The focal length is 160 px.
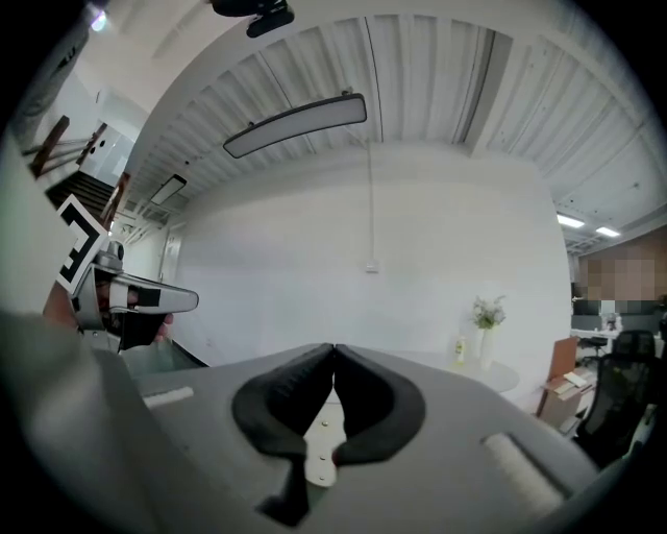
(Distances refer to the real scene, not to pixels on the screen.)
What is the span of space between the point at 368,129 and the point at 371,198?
0.75m

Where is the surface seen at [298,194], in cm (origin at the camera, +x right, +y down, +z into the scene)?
(-34.6, -71.9, 143.6)

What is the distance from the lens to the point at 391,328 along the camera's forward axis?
999 millimetres

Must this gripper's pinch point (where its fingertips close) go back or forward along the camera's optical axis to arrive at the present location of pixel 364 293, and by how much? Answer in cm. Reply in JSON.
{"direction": "forward", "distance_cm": 99.0}

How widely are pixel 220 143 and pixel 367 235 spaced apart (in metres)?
1.90

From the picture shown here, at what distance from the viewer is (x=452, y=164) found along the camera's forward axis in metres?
1.08

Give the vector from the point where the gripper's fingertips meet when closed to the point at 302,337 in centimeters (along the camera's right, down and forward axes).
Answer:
(-23.8, 48.7, 105.4)

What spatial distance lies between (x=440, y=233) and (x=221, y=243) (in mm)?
2226

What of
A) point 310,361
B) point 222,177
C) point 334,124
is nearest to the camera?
point 310,361

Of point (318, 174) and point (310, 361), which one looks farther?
point (318, 174)

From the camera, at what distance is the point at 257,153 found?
149.2cm

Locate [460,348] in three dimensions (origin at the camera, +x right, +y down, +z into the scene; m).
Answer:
(0.680, 0.435, 0.662)

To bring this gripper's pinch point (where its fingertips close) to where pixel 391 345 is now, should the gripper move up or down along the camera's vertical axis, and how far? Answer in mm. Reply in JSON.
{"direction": "down", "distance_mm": 475}

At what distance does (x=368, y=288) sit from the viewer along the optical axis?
43.08 inches

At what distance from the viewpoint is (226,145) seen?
0.98 meters

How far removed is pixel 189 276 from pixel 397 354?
267.5 cm

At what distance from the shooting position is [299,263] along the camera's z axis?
1.29m

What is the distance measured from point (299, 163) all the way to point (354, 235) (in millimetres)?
1107

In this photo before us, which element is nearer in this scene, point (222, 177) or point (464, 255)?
point (464, 255)

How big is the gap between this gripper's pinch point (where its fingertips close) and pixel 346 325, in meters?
1.05

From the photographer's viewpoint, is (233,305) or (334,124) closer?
(334,124)

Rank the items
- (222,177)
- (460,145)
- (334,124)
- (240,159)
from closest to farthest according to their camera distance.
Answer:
(334,124), (460,145), (240,159), (222,177)

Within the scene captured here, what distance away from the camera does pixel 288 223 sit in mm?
1399

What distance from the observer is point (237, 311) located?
1396mm

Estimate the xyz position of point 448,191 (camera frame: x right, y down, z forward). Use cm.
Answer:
(93.8, -63.0, 105.1)

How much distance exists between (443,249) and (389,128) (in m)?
1.22

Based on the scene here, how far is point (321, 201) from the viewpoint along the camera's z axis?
1343 mm
